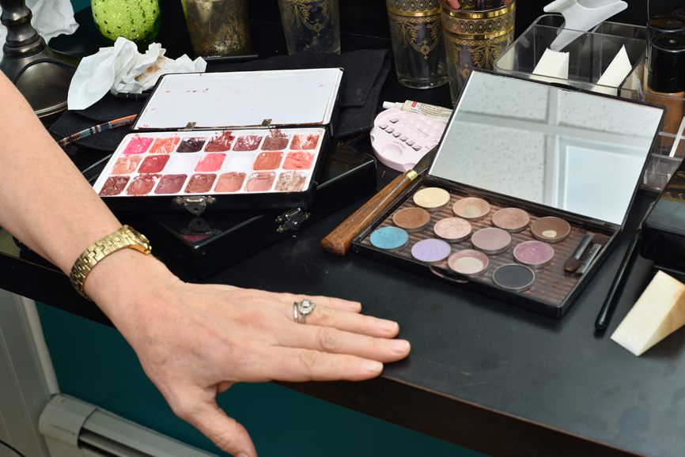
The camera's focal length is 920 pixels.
Does the eyeshadow palette seen at column 520, row 192 surpass 30 centimetres in width?
(A) Yes
(B) No
(B)
Figure out the length of the white palette lid.
(A) 32 centimetres
(B) 16 centimetres
(B)
The eyeshadow palette seen at column 520, row 192 and the black fabric cloth: which of them is farther from the lens?
(A) the black fabric cloth
(B) the eyeshadow palette
(A)
how far is it the eyeshadow palette seen at column 520, row 192 to the clear plastic tray seen at column 590, row 73
(A) 8 centimetres
(B) 15 centimetres
(B)
Next, the distance between the crumpled tissue seen at column 123, row 72 and the white palette lid seen at column 241, row 100.
(A) 4 centimetres
(B) 7 centimetres
(C) 12 centimetres
(C)
